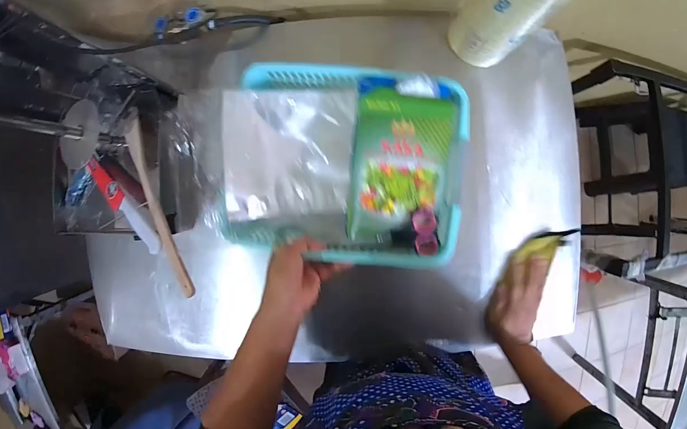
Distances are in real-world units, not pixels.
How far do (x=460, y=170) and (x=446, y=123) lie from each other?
5.96 inches

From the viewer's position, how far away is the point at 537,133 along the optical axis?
510 millimetres

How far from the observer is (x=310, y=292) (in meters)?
0.40

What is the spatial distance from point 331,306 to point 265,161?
0.69 m

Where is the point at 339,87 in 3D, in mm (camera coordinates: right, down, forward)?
(-8, -172, 444)

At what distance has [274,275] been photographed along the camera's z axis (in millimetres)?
387

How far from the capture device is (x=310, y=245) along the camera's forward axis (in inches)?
16.34

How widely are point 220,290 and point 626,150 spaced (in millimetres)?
1682

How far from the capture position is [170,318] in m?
0.56

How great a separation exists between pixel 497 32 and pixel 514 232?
323 mm

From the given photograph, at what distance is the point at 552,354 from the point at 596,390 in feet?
1.20

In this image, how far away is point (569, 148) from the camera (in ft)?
1.66

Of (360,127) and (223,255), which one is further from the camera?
(223,255)

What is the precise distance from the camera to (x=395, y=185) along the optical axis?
1.341 ft

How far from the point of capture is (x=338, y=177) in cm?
46.2

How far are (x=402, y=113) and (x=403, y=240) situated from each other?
15.6 cm

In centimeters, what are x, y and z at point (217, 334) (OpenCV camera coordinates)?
(-24.0, 22.0, 57.9)

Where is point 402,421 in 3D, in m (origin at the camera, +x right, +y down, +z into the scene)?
(0.038, 0.149, 0.211)

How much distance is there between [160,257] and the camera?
1.841 ft
